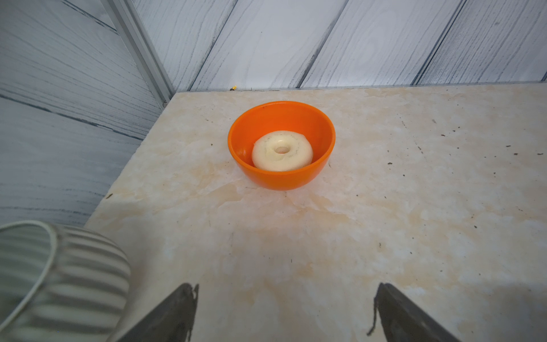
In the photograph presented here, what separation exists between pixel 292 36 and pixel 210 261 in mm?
324

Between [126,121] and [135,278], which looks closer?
[135,278]

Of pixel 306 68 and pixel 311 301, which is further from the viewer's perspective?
pixel 306 68

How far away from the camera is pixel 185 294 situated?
0.276 ft

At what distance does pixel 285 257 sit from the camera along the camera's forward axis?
172 mm

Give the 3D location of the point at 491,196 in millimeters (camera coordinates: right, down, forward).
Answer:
(228, 15, 205)

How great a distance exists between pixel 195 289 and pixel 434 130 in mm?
345

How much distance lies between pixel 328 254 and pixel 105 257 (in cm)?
17.3

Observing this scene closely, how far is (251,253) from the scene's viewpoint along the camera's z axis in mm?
175

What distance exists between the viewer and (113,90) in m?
0.28

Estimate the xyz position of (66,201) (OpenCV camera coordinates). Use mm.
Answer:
(-242, 21, 217)

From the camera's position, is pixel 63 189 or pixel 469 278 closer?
pixel 469 278

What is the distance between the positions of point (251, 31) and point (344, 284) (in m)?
0.34

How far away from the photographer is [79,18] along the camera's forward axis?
0.24 metres

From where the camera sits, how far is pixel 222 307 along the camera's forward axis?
0.15m

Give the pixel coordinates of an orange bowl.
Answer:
[278,177]

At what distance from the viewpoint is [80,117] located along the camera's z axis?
0.24 metres

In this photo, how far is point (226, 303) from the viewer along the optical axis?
0.498 feet
